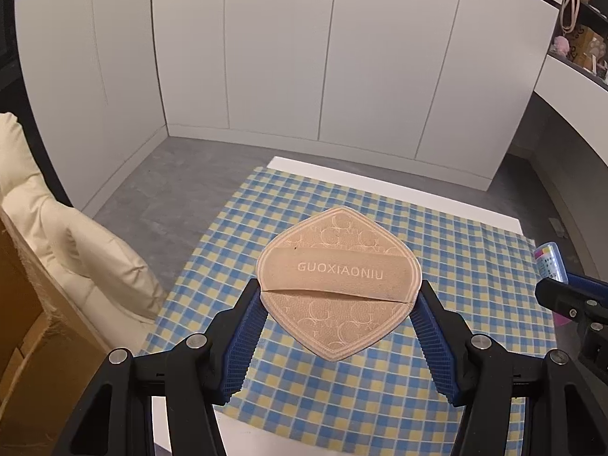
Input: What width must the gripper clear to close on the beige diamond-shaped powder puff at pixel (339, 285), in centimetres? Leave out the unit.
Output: 6.0
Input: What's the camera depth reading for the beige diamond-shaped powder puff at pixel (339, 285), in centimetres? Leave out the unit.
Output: 10.6
